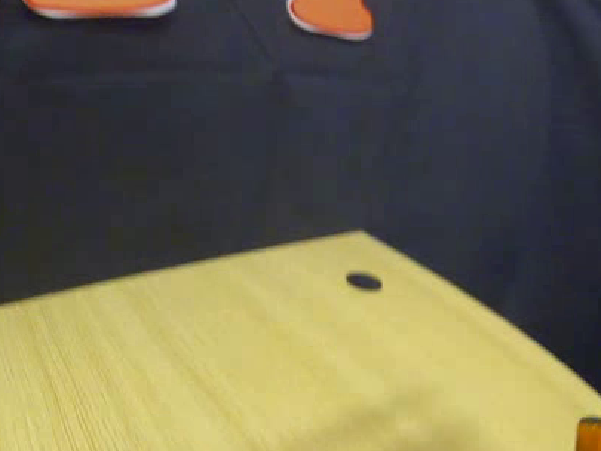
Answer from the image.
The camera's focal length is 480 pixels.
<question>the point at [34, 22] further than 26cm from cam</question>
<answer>yes</answer>
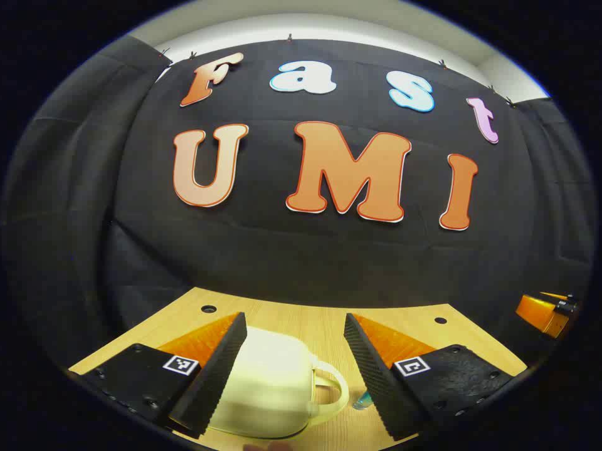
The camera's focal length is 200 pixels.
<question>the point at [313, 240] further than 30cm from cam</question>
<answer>yes</answer>
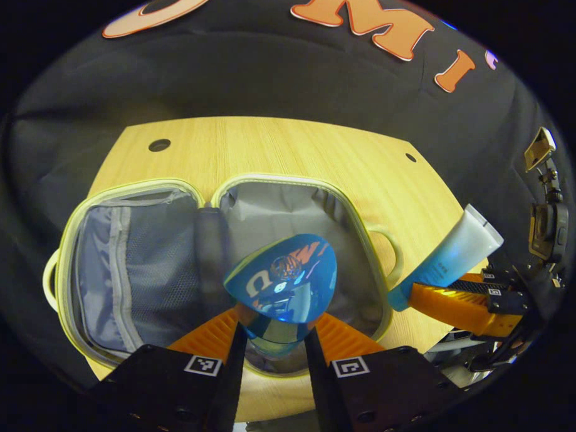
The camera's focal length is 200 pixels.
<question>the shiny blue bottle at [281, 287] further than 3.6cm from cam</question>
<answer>yes</answer>
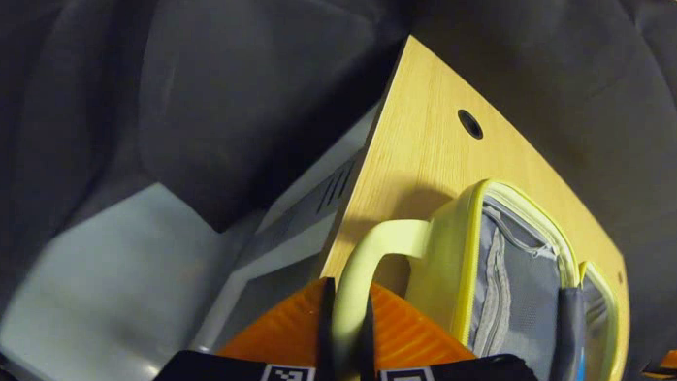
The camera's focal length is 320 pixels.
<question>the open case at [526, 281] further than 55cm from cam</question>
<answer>no</answer>
